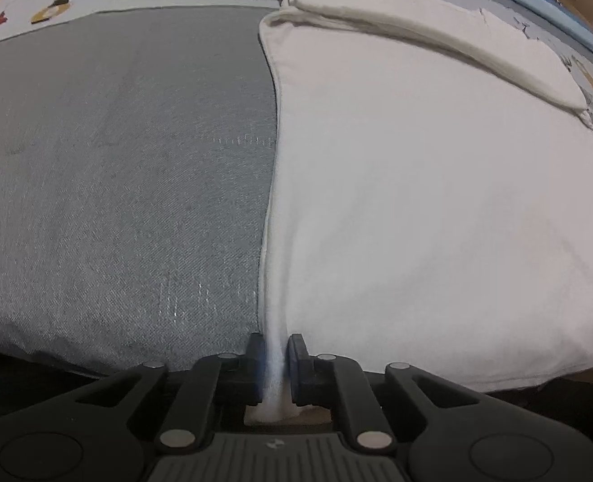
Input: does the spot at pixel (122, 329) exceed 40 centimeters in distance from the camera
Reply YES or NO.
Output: NO
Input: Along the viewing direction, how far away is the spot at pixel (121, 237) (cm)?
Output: Somewhere near 17.3 centimeters.
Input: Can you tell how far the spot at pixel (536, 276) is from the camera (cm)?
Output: About 20.6 centimeters from the camera.
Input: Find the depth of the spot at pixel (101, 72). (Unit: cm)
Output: The depth is 22.8 centimeters.
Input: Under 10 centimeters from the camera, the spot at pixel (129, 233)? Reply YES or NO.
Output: NO
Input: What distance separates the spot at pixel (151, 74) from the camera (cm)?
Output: Maybe 23.2 centimeters.
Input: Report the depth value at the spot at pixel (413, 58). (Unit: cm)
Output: 29.1 centimeters from the camera.
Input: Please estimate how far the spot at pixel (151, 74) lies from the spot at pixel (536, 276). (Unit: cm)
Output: Looks like 34.1 centimeters.
